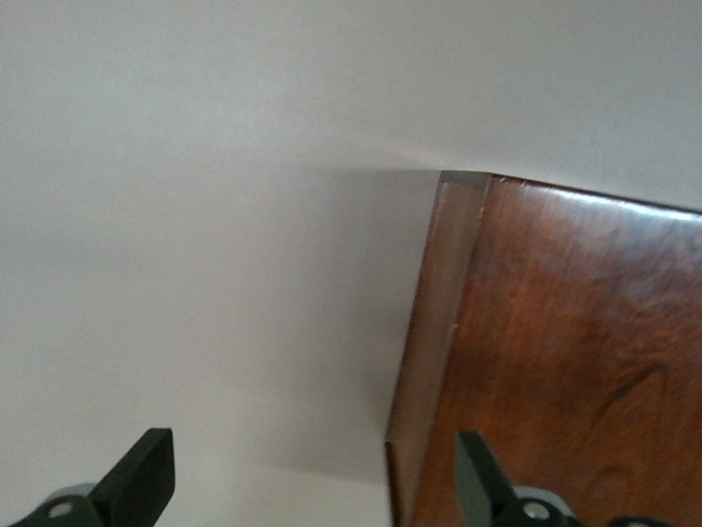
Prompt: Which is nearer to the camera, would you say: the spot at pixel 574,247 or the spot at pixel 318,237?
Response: spot at pixel 574,247

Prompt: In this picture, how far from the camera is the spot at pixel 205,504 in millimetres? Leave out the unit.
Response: 634

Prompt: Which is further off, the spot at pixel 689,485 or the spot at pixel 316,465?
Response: spot at pixel 316,465

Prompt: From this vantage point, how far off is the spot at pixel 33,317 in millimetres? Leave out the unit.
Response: 588

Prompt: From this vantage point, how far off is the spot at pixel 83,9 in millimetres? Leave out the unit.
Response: 518

